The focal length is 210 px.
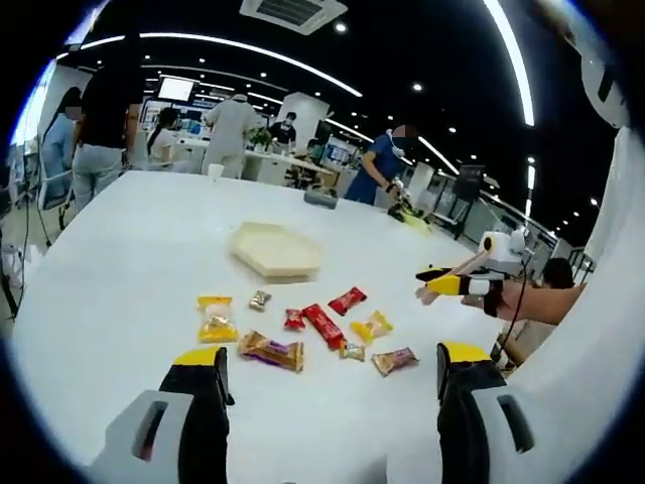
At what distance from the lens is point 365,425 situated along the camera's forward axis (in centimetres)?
18.6

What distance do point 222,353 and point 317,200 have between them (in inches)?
37.56

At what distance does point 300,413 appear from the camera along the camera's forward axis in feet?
0.60

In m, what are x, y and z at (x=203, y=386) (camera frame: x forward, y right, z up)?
(0.063, -0.051, -0.057)

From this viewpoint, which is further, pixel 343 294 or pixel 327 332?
pixel 343 294

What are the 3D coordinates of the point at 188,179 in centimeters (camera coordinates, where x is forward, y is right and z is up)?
(75.0, -60.3, 29.5)

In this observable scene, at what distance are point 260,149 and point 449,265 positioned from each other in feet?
9.78

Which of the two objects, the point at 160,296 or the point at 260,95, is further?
the point at 260,95

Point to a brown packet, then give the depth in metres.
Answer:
(270, 352), 0.229 metres

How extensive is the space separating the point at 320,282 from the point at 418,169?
21.123 feet

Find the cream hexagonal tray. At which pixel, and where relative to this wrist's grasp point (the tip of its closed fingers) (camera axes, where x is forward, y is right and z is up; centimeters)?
(274, 250), offset (35.7, -12.0, 4.5)

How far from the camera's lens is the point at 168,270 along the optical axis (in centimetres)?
29.3

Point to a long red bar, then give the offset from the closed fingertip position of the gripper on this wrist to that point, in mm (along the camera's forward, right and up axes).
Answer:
[325,325], offset (189, -2, -68)

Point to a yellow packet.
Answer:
[214,321]

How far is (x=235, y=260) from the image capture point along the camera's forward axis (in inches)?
15.71

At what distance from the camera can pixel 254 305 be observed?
1.012 ft

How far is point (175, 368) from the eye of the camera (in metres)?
0.07

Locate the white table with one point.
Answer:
[111,272]

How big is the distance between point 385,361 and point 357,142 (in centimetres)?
632.5

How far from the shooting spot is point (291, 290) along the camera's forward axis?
38.2 centimetres

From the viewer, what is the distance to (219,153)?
6.189ft
